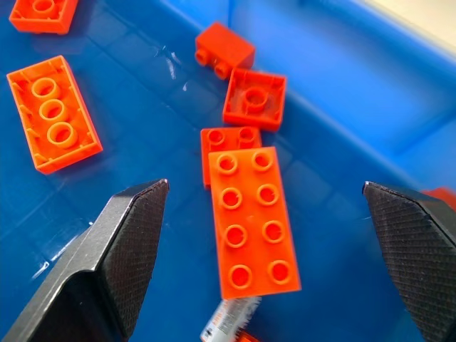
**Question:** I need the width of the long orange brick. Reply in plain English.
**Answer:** The long orange brick: about 3.1 centimeters.

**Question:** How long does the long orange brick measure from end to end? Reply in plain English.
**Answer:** I'd guess 6.2 centimeters.

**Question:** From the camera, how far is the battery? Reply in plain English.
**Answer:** I'd say 11.7 centimeters.

